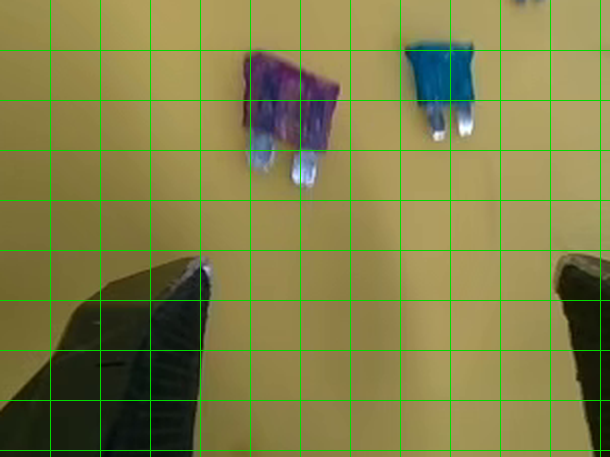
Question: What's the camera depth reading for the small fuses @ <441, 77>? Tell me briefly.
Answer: About 16.2 cm.

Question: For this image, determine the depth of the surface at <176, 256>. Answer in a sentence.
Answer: The depth is 11.6 cm.

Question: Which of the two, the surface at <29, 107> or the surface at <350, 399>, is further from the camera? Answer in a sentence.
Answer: The surface at <350, 399>, it's more distant.

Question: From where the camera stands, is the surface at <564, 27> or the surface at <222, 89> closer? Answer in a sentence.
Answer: The nearer one is the surface at <222, 89>.

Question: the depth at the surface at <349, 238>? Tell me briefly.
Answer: About 14.0 cm.

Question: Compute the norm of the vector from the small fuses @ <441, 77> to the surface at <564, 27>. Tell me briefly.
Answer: Best guess: 6.5 cm.

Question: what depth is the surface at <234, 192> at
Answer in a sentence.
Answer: I'd estimate 12.5 cm.

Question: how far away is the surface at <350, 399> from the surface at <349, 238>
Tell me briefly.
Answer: Approximately 2.8 cm.

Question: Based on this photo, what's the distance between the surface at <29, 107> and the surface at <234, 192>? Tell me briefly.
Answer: About 3.4 cm apart.

